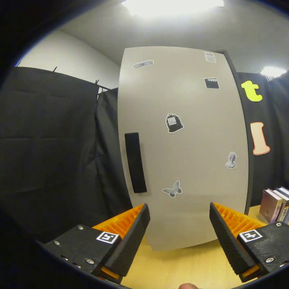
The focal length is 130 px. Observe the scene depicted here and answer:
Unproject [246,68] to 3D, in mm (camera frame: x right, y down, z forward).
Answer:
(1606, -1602, 1391)

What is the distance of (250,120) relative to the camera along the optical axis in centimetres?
75.9

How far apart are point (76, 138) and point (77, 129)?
0.090 metres

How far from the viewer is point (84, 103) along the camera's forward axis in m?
1.093

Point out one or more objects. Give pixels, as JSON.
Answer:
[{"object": "tall pale cabinet", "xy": [185, 120]}, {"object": "wooden table", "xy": [181, 267]}, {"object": "dark vertical handle", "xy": [135, 162]}]

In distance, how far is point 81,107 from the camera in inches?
41.64

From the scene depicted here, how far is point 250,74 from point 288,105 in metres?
0.511

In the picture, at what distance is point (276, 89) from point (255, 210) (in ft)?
3.820

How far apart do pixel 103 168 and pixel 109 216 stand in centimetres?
49.7

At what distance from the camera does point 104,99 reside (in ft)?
4.072

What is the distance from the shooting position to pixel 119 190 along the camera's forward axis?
98.3 centimetres

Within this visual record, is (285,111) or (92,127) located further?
(92,127)

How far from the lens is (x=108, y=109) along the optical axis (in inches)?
46.99

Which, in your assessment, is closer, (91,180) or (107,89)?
(91,180)

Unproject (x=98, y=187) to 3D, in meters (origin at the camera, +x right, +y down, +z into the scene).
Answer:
(-0.412, 0.398, 1.014)

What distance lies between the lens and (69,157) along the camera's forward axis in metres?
0.890

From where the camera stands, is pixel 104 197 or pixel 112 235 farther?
pixel 104 197

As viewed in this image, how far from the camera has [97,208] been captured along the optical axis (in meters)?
0.936
